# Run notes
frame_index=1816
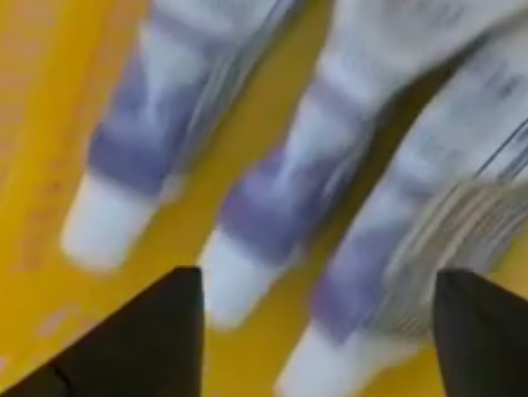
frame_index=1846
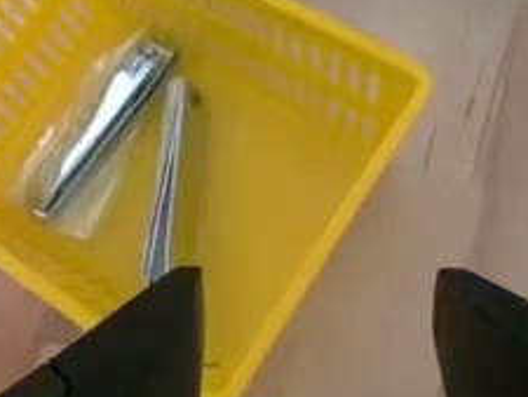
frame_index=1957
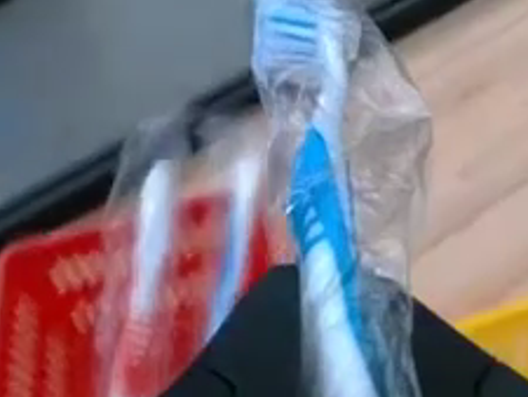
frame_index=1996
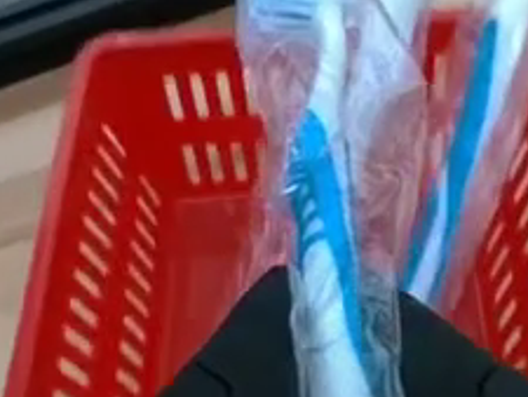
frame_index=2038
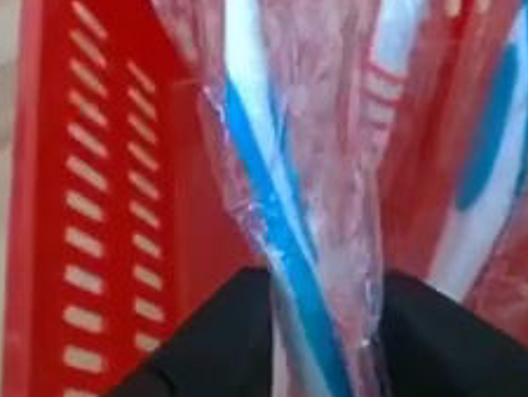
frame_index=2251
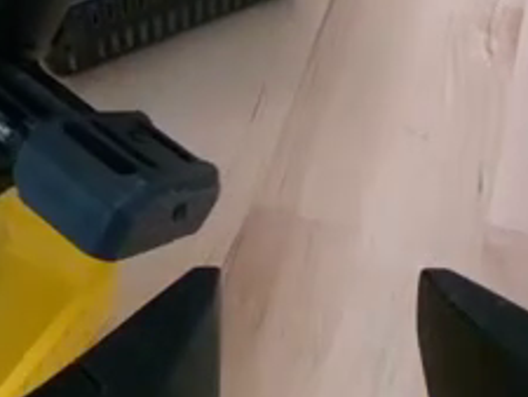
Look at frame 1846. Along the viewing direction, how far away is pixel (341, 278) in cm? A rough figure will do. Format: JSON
{"value_cm": 26}
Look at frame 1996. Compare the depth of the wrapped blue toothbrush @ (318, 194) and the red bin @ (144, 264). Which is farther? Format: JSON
{"value": "red bin"}
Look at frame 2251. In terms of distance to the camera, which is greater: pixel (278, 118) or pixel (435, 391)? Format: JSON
{"value": "pixel (278, 118)"}
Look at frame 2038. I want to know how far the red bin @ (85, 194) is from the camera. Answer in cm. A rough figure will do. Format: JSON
{"value_cm": 14}
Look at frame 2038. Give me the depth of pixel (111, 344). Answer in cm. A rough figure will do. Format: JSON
{"value_cm": 14}
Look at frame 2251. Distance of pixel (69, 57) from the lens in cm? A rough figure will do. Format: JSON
{"value_cm": 33}
